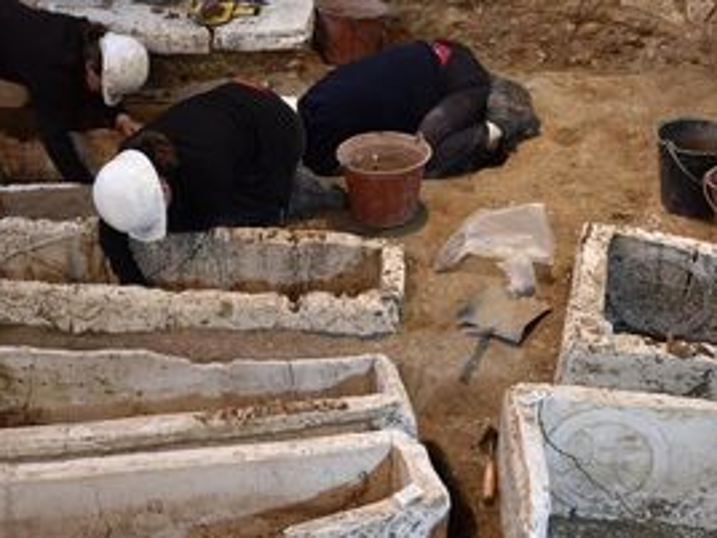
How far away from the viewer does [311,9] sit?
769cm

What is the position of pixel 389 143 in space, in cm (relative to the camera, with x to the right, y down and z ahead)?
(15, -62, 636)

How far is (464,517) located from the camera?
4580 millimetres

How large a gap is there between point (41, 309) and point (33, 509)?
1225 millimetres

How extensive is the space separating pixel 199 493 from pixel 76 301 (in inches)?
51.4

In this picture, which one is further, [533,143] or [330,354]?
[533,143]

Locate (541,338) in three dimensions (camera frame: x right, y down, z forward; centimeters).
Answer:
(76, 29, 539)

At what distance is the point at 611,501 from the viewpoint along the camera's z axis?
4546mm

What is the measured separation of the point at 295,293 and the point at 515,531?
6.19 feet

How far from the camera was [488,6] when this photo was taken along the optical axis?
7.91 meters

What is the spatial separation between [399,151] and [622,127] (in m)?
1.45

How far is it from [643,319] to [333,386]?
1468mm

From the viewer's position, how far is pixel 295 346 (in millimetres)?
5181

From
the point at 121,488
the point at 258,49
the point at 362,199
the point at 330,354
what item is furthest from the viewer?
the point at 258,49

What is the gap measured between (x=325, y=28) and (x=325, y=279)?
7.94 feet

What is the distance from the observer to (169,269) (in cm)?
562

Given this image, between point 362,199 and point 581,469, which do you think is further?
point 362,199

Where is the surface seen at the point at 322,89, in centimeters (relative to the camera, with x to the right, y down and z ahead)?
(-18, -90, 655)

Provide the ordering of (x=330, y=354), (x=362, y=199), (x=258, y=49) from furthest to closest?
(x=258, y=49)
(x=362, y=199)
(x=330, y=354)

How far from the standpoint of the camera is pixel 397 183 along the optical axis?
602 centimetres

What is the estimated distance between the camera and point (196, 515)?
4290 millimetres

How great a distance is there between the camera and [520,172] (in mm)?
6691
